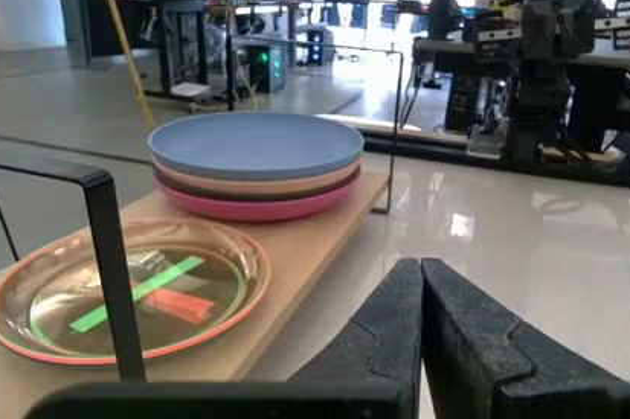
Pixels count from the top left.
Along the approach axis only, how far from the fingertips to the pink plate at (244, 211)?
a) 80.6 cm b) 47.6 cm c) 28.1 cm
c) 28.1 cm
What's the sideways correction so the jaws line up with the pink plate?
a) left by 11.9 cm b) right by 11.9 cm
a) left by 11.9 cm
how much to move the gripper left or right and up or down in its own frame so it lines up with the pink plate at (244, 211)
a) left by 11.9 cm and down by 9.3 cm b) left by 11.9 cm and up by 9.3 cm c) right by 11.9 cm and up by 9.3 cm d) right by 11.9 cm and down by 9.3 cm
a) left by 11.9 cm and down by 9.3 cm
